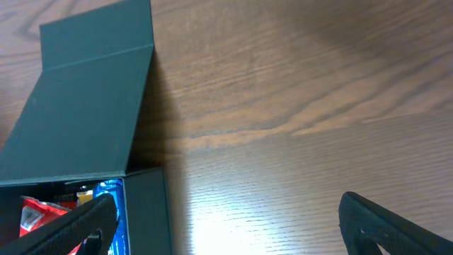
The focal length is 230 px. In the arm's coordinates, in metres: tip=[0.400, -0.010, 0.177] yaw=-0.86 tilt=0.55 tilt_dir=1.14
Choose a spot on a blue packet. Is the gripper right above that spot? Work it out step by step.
Blue packet: pixel (110, 186)
Spot straight below the gripper: (263, 165)
Gap right in the picture ≈ -0.150 m
Gap up in the picture ≈ -0.019 m
Picture right, in the arm's axes = (cos(yaw), sin(yaw)) = (cos(-0.86), sin(-0.86)) = (0.652, -0.758)
Picture up, in the arm's axes = (-sin(yaw), cos(yaw)) = (0.758, 0.652)
Move = gap right · picture right + gap up · picture up = -0.150 · (0.652, -0.758) + (-0.019) · (0.758, 0.652) = (-0.112, 0.101) m
Target = tip + move = (0.400, -0.010) + (-0.112, 0.101) = (0.288, 0.091) m
Distance to move = √((-0.112)² + 0.101²) = 0.151 m
Lined up (within 0.02 m)? 0.151 ≥ 0.02, so no
